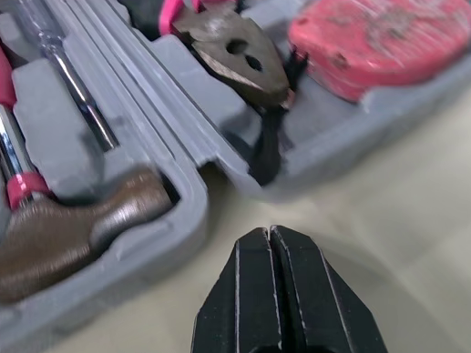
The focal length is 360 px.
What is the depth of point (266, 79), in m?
0.123
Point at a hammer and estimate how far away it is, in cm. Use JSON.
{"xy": [50, 240], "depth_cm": 9.6}
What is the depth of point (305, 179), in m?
0.109
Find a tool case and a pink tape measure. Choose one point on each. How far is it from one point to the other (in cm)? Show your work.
Tool case: at (170, 113), depth ≈ 11.6 cm
Pink tape measure: at (363, 44), depth ≈ 11.8 cm
Difference in the image plane ≈ 6.7 cm
Depth difference = 11.8 − 11.6 = 0.2 cm
Total distance = √(difference in the image plane² + depth difference²) = √(6.7² + 0.2²) = 6.7 cm
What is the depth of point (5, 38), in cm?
15.5
